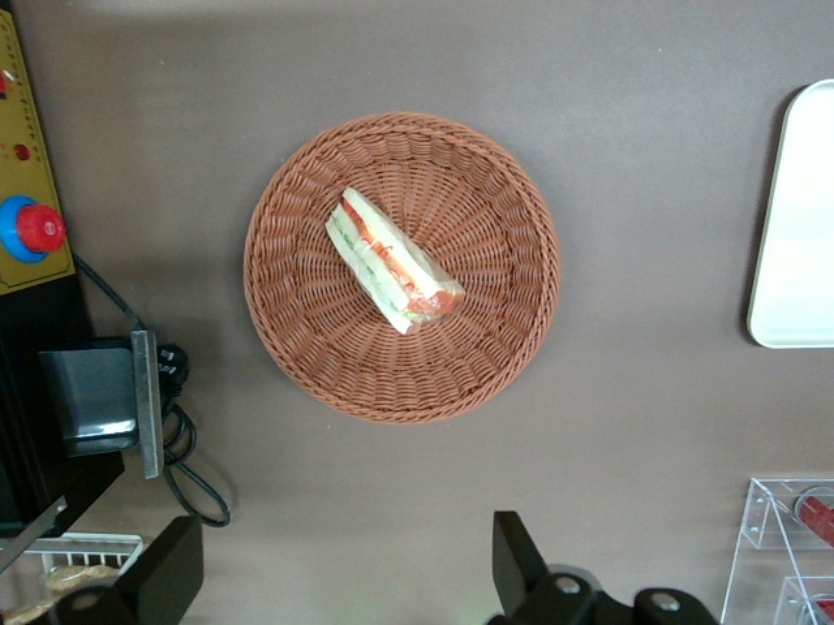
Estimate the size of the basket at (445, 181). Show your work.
Actual size ≈ 28.9 cm
Edges: (244, 268), (558, 268)
Size in the image = 558 − 244 = 314 px
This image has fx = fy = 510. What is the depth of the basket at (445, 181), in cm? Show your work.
Distance = focal length × actual size ÷ size in the image = 510 × 28.9 ÷ 314 = 46.9 cm
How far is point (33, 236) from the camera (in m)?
0.424
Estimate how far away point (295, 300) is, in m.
0.512
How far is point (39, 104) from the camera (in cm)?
47.4
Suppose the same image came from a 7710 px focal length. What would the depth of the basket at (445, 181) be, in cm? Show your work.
Distance = focal length × actual size ÷ size in the image = 7710 × 28.9 ÷ 314 = 709.6 cm
